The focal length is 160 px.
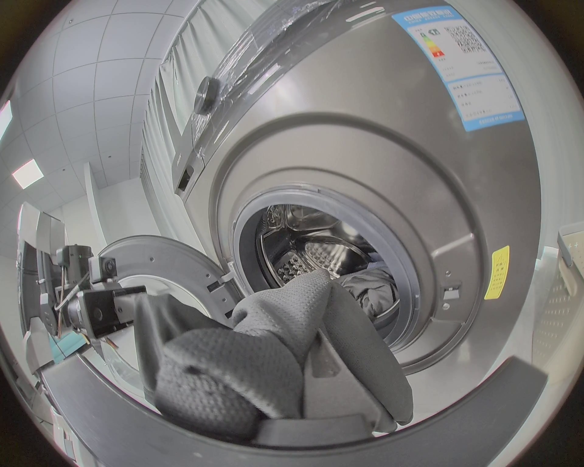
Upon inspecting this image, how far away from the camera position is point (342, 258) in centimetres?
52.2

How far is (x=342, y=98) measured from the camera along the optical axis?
0.333ft

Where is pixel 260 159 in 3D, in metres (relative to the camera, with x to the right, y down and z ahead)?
(-0.040, -0.092, 0.184)

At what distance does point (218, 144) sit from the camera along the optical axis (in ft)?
0.655

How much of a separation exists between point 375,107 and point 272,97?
0.331ft

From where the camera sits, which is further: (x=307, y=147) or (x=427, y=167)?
(x=307, y=147)

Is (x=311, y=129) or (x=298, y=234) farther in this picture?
(x=298, y=234)

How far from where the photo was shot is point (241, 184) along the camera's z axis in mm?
223

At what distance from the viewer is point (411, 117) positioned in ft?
0.266

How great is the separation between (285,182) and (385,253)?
0.431 ft

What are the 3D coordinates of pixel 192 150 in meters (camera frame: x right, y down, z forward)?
(-0.181, -0.149, 0.237)

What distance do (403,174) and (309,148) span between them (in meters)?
0.090

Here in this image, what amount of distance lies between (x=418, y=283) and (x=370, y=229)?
0.077m

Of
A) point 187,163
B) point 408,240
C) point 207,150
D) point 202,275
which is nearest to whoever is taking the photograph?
point 408,240

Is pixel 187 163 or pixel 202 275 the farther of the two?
pixel 202 275

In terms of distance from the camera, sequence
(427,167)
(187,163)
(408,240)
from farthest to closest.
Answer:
(187,163) > (408,240) > (427,167)

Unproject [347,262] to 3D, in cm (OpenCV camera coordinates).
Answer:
(18.8, 10.0, 52.1)

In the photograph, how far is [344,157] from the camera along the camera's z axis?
0.129 metres

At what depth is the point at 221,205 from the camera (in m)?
0.274

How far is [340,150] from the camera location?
128 millimetres

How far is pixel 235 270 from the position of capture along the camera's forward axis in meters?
0.339

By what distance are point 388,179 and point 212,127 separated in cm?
23.6

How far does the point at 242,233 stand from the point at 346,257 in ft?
1.230
